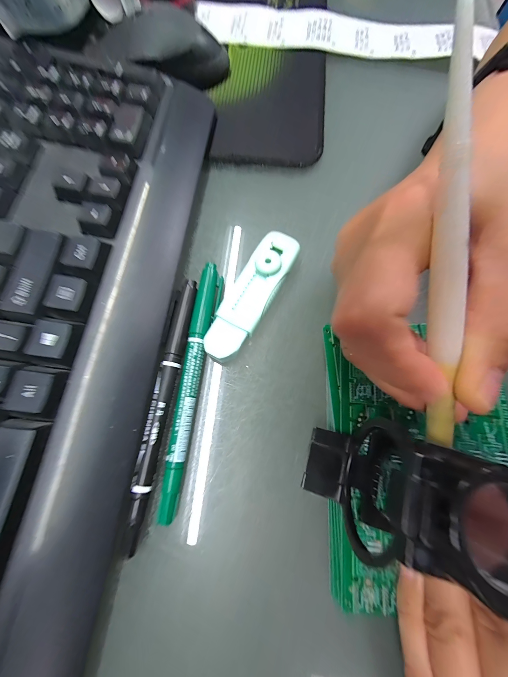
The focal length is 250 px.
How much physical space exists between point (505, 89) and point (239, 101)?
18.2 centimetres

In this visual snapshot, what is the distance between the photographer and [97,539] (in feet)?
0.359

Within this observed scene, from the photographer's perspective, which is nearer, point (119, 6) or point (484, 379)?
point (484, 379)

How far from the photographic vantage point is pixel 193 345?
0.139 meters

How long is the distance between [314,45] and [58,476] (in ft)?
1.263

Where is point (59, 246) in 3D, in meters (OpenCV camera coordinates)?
(-0.101, -0.048, 0.130)

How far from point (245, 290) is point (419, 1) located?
0.477 m

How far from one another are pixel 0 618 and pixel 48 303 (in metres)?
0.125

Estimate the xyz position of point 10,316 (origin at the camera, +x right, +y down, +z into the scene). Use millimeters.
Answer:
(-114, -11, 118)

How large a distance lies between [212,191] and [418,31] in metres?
0.268

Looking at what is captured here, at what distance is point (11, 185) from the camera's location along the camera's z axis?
0.464 feet

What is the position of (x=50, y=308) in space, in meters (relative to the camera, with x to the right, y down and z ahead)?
(-0.098, -0.014, 0.121)

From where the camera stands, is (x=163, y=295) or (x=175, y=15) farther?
(x=175, y=15)

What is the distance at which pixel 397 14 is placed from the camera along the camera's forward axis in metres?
0.330

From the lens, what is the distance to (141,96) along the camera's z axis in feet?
0.549

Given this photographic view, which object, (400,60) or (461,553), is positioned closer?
(461,553)

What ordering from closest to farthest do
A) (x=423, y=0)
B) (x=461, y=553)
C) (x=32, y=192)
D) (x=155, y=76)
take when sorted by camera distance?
1. (x=461, y=553)
2. (x=32, y=192)
3. (x=155, y=76)
4. (x=423, y=0)

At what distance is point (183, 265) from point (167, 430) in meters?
0.100

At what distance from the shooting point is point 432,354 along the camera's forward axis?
0.088 meters

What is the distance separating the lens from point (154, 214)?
160 millimetres

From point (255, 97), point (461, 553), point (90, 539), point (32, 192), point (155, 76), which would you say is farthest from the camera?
point (255, 97)

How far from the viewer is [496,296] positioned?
0.086 meters

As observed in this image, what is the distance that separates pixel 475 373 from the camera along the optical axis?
0.083m
